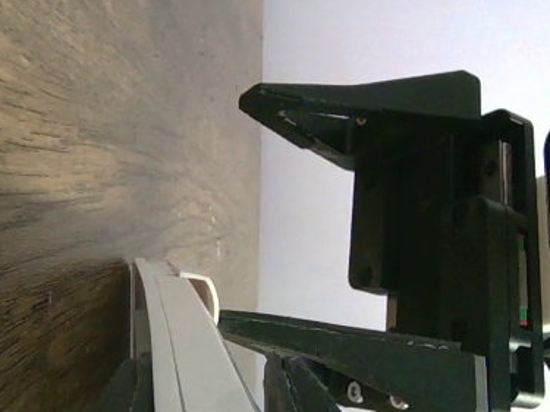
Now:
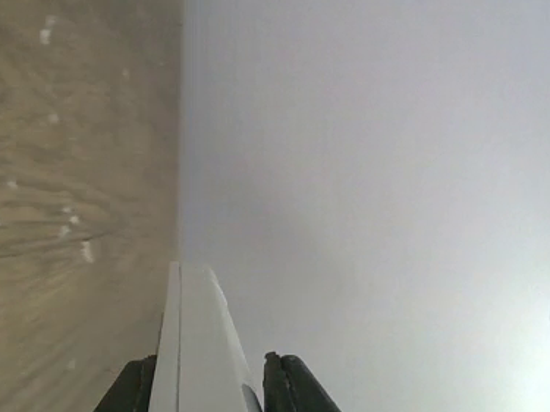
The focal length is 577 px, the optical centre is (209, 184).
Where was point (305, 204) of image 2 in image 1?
hidden
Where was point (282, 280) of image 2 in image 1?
hidden
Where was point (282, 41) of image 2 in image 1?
[359, 52]
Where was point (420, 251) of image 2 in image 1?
hidden
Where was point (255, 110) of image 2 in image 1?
hidden
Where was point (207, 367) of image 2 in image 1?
on the gripper
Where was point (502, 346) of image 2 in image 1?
out of view
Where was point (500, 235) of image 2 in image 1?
out of view
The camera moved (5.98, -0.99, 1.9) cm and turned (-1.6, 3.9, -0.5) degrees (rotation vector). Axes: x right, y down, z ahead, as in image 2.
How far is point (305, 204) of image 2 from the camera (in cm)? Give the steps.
Same point in image 1: hidden, so can't triangulate
Depth ~ 82.6 cm
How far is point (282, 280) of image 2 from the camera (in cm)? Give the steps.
Same point in image 1: hidden, so can't triangulate
Depth ~ 82.7 cm
